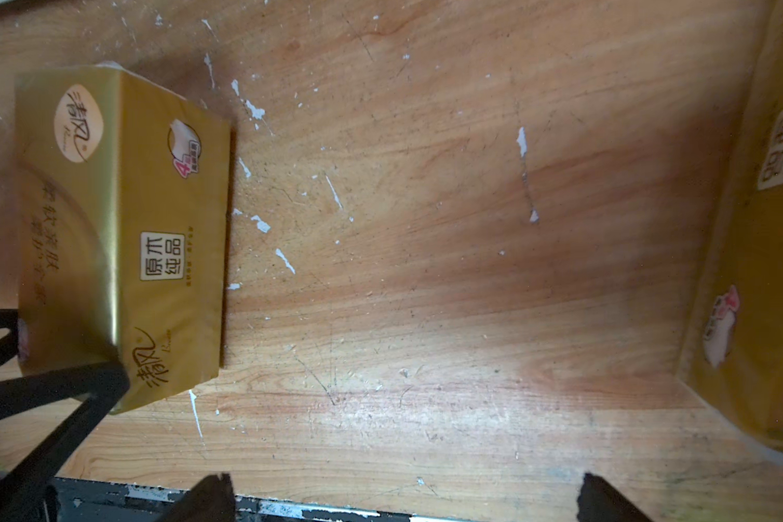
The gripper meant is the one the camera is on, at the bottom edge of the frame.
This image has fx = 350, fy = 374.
Which vertical way does the arm shift, in its camera's picture, to aim straight at the outer gold pack located at column 124, row 154?
up
How far in the gripper's pointing direction does the outer gold pack located at column 124, row 154 lie beyond the fingertips? (Unit: centimeters) Leave out the unit.
11.1
How far sideways must you move the gripper to be aligned with the outer gold pack located at column 124, row 154? (Unit: centimeters)
13.5 left
